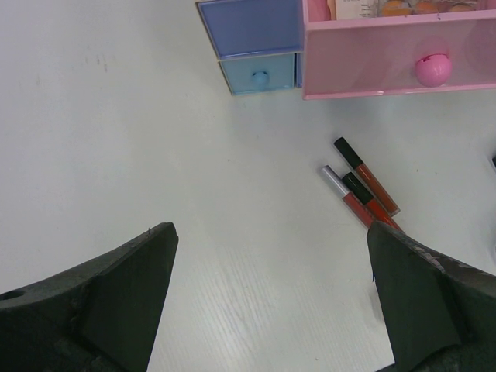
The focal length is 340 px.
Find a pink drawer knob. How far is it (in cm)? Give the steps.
Location: (433, 66)
Opposite edges: (433, 55), (433, 87)
Span in the image = 87 − 55 = 32 px
Physical span ≈ 1.7 cm
Distance from the camera = focal length × physical span / span in the image = 340 × 1.7 / 32 = 18.1 cm
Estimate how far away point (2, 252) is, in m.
0.382
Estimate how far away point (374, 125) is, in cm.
38.9
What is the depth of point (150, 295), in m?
0.117
